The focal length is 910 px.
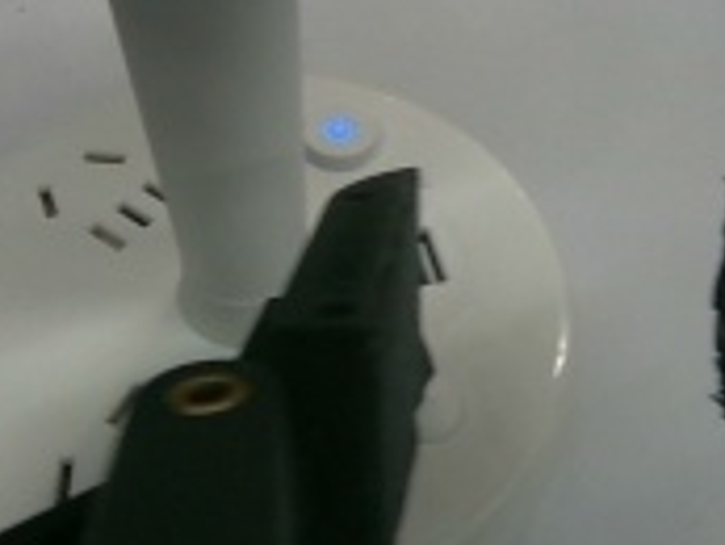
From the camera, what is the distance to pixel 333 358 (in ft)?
0.256

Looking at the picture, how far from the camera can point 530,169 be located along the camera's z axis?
22.3 centimetres

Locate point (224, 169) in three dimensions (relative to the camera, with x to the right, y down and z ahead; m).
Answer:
(-0.018, -0.014, 0.126)

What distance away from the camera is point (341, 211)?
10.2 centimetres

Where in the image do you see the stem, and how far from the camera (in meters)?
[199, 27], 0.104 meters

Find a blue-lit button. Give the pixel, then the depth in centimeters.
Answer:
(333, 136), 18.5 centimeters

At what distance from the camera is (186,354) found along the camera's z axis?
6.21 inches

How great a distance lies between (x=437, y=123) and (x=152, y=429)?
13.0 cm

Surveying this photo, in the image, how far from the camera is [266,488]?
0.211 feet

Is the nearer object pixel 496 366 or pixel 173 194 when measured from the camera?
pixel 173 194

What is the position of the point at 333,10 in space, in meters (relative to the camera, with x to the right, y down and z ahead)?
(-0.008, -0.074, 0.257)

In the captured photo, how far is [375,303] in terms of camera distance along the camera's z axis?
0.268 ft

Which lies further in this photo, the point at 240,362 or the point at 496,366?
the point at 496,366

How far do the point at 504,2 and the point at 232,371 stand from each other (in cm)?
21.0

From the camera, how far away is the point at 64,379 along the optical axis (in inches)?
6.12

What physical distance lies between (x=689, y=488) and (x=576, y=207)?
0.238 feet

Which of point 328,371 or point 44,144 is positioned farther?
point 44,144

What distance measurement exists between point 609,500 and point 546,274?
46 mm

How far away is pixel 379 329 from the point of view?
8.0 centimetres
